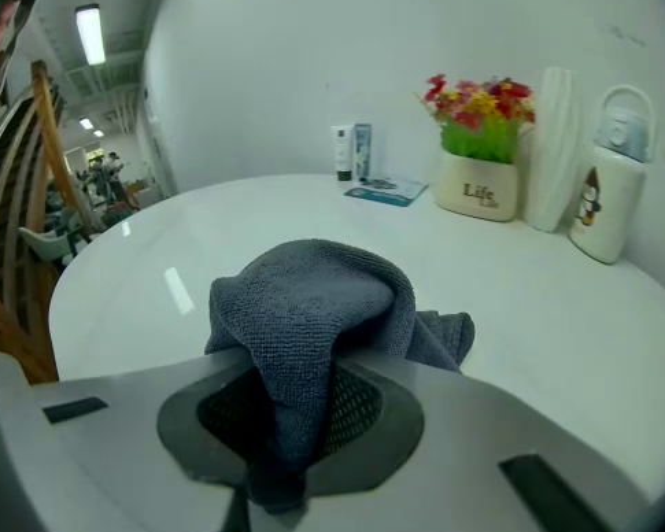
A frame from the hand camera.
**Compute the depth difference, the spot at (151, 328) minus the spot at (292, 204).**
Approx. -19.5 centimeters

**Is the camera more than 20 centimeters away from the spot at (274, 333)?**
No

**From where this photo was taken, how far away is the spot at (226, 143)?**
Approx. 78.9 centimeters

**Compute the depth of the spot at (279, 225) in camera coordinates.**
Approx. 27.7 centimeters

